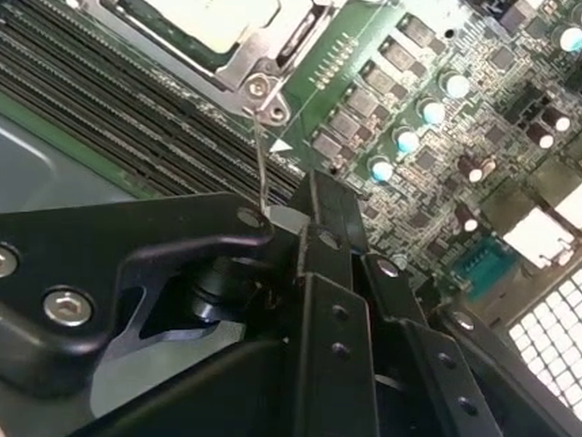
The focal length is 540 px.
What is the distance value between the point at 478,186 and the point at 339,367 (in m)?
0.165

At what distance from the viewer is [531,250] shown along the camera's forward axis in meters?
0.203

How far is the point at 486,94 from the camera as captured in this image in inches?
8.12

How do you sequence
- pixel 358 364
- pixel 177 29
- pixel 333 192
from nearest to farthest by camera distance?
1. pixel 358 364
2. pixel 333 192
3. pixel 177 29

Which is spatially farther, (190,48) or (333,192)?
(190,48)

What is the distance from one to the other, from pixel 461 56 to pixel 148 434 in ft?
0.592

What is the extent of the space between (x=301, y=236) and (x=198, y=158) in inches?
4.15

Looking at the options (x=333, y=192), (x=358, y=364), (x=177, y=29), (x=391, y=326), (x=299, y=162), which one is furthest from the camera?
(x=299, y=162)

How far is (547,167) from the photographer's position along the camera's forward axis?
21.4 centimetres

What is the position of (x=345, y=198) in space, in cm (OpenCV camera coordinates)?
(1.6, -0.6, 15.5)

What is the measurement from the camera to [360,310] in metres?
0.097

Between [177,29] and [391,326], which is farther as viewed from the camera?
[177,29]

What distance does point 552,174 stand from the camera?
0.209 m

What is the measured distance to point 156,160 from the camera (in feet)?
0.706

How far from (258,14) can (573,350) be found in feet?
0.516

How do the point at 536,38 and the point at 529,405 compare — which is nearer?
the point at 529,405

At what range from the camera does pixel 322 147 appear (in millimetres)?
208

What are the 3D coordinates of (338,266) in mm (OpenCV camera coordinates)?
(10, 10, 114)

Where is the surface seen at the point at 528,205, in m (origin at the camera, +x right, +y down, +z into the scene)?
(0.089, -0.005, 0.200)

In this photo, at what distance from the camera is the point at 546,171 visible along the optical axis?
21.4 centimetres

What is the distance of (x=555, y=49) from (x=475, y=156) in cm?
4.8

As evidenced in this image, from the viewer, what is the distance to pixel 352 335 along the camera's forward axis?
88mm

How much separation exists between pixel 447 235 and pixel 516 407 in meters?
0.141
